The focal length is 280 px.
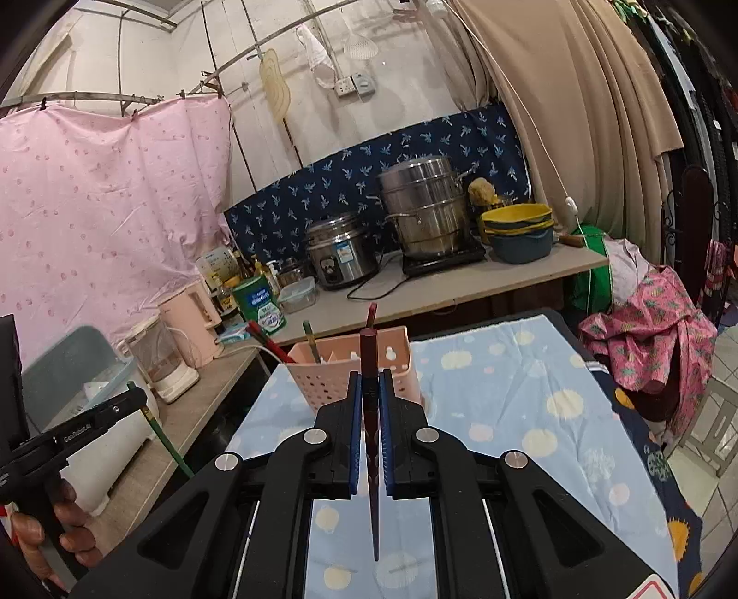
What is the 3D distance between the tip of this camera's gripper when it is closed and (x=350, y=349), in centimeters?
32.2

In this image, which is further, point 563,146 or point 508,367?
point 563,146

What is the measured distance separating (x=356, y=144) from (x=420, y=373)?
101.5 centimetres

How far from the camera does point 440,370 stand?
0.52 metres

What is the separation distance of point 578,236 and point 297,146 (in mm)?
1277

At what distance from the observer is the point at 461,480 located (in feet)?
0.18

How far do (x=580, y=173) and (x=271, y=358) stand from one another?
1.42m

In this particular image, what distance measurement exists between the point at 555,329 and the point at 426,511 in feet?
1.40

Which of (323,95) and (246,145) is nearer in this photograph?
(323,95)

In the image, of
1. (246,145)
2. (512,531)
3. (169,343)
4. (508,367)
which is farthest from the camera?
(246,145)

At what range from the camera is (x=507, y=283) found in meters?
0.69

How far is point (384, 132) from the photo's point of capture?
115.1 cm

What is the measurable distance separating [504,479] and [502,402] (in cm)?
39.1

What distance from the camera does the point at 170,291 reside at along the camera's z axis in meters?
0.92

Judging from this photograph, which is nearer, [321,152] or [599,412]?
[599,412]

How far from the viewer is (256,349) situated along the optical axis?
78.8 centimetres

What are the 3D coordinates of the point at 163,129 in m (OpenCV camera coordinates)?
(-0.928, -0.810, 0.831)

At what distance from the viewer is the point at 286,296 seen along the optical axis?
1.02 m

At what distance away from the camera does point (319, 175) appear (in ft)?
3.83

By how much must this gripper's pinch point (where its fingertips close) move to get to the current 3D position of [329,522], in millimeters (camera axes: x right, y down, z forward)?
(-55, 241, 164)

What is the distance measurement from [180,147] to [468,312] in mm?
1380

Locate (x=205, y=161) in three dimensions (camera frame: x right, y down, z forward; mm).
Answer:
(-803, -724, 1085)

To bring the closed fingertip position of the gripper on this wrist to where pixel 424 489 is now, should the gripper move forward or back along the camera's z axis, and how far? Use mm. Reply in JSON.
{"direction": "back", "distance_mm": 69}

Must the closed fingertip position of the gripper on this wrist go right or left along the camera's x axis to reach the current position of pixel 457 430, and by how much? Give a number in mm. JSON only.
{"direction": "right", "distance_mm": 124}

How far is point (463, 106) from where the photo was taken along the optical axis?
3.358 ft

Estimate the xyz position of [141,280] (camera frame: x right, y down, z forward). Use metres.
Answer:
(-0.813, -0.103, 0.772)

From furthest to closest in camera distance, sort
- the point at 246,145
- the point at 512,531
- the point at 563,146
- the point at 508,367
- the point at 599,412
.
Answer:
the point at 246,145, the point at 563,146, the point at 508,367, the point at 599,412, the point at 512,531
